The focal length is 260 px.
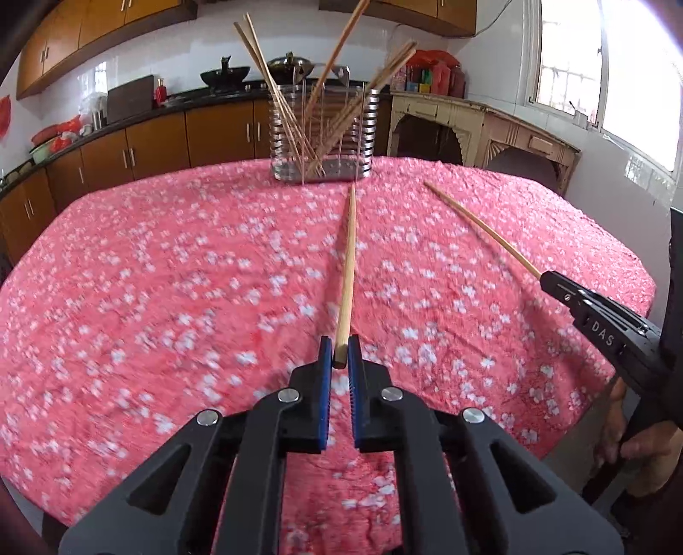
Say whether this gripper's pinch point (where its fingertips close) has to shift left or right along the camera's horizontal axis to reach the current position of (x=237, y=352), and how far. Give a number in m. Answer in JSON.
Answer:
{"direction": "left", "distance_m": 0.055}

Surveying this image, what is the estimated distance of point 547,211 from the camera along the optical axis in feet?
1.25

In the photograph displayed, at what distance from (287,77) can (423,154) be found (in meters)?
0.92

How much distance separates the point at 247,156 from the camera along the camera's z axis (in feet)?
4.07

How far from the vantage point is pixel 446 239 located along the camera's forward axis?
0.24 metres

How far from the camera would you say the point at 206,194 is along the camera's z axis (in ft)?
0.94

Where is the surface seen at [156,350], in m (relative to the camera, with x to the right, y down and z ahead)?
(-0.106, 0.042, 0.121)

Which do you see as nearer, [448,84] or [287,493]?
[287,493]

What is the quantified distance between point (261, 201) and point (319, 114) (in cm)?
13.3

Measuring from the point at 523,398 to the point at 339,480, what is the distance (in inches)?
4.36

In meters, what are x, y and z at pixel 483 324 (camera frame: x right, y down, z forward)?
(0.096, 0.032, 0.157)

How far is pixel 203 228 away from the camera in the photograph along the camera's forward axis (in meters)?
0.23

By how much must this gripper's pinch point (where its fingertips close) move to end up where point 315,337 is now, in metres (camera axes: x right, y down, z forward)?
(-0.014, -0.002, 0.012)

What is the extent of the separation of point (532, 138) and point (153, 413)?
1.21 metres

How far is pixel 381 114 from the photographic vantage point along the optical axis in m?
1.27

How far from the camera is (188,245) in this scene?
0.20 m

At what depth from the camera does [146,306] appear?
14.4 cm

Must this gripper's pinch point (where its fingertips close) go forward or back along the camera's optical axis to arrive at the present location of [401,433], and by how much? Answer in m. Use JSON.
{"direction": "back", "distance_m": 0.068}

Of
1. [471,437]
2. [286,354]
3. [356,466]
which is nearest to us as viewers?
[471,437]

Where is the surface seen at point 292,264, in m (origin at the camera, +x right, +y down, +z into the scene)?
(-0.035, -0.010, 0.190)

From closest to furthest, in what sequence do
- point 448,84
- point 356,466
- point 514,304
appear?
point 356,466 < point 514,304 < point 448,84

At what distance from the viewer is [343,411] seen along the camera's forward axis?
0.11 metres

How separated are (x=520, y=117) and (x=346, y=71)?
1.54 meters

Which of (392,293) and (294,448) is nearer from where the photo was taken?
(294,448)

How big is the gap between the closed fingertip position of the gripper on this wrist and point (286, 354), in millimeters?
29

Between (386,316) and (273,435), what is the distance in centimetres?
10.9

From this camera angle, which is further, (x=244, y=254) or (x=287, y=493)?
(x=244, y=254)
